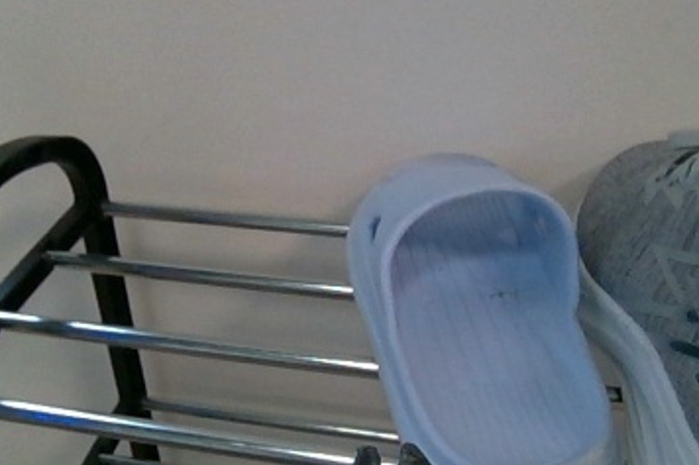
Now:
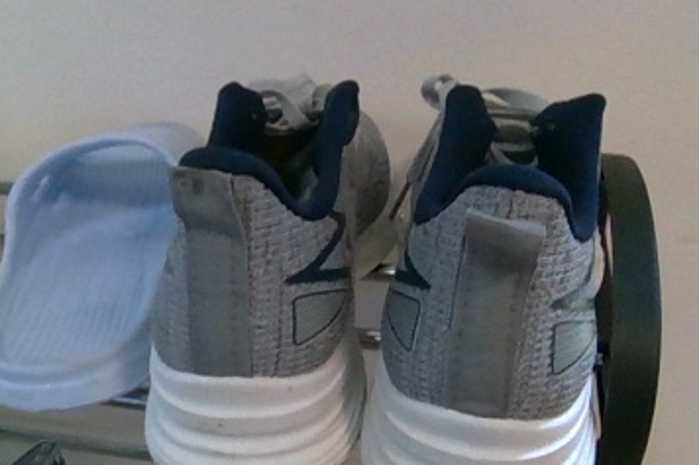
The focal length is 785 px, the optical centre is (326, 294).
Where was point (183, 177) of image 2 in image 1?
moved
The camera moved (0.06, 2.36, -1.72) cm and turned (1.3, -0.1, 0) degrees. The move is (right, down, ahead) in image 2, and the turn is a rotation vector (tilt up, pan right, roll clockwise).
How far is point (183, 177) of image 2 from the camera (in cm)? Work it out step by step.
Same point in image 1: it moved, so can't triangulate
Depth by eye ≈ 23.6 cm
